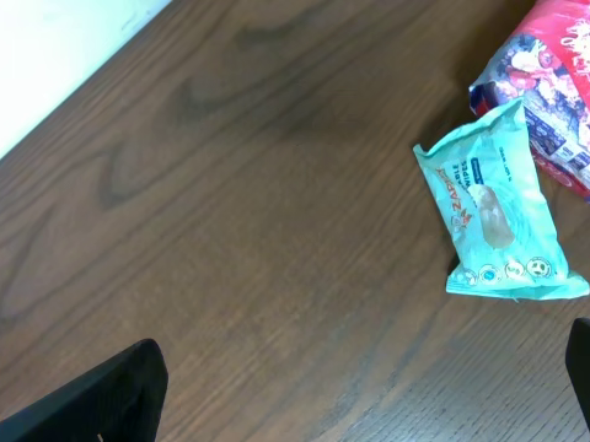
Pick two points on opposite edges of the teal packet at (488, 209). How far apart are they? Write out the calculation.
Physical size ~ 11.7 cm
Edge pixels: (459, 128), (521, 297)
Size in pixels = sqrt((521 - 459)**2 + (297 - 128)**2) = 180 px
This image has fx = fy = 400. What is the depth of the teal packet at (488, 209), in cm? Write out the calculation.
Distance = focal length * physical size / size in pixels = 400 * 11.7 / 180 = 26.0 cm
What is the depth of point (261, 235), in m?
0.302
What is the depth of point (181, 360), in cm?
29.6
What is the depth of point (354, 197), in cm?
29.7
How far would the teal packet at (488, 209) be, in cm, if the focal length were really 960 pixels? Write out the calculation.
Distance = focal length * physical size / size in pixels = 960 * 11.7 / 180 = 62.4 cm
